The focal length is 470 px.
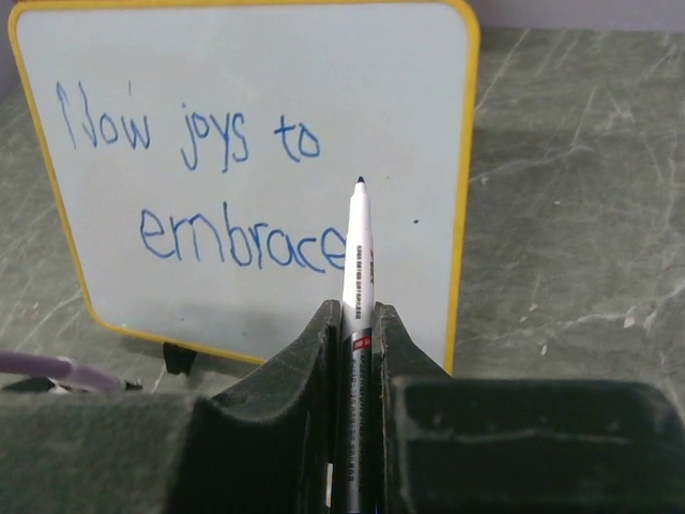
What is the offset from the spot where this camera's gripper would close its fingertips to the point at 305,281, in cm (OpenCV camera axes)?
(-3.4, 0.0, 20.3)

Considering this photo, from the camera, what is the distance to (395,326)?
12.0 centimetres

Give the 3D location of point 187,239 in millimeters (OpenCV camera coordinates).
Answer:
(-122, -14, 379)

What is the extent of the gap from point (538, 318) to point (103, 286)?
1.286 ft

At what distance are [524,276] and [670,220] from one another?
0.147 metres

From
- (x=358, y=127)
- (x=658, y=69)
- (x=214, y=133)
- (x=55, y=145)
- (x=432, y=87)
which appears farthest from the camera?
(x=658, y=69)

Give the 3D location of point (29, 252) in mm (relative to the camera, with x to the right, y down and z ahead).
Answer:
(-371, -6, 581)

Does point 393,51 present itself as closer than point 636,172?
Yes

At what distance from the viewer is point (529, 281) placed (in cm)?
40.9

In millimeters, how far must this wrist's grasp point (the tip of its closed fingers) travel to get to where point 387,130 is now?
166

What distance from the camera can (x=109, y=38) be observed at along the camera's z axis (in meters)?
0.333

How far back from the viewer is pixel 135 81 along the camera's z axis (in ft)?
1.113

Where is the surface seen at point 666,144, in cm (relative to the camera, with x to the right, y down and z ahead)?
(33.1, -11.5, 44.4)

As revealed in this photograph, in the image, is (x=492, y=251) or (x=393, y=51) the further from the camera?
(x=492, y=251)

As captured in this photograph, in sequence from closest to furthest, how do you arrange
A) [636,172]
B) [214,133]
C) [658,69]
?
[214,133] < [636,172] < [658,69]

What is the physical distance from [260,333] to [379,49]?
23.9cm

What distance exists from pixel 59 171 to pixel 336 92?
0.261 m

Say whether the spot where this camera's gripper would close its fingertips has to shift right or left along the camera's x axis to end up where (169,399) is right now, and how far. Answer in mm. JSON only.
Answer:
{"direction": "left", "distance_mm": 21}

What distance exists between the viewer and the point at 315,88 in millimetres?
290

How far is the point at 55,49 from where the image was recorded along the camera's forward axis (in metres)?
0.355

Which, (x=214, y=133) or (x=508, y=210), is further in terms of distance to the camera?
(x=508, y=210)

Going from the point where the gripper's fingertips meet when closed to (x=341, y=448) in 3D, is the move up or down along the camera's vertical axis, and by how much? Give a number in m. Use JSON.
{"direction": "down", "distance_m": 0.026}

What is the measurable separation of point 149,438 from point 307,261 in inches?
12.21

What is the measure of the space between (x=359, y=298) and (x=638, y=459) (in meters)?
0.115

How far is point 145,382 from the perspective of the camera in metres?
0.454

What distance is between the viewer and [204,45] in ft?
1.010

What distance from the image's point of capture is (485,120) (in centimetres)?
51.4
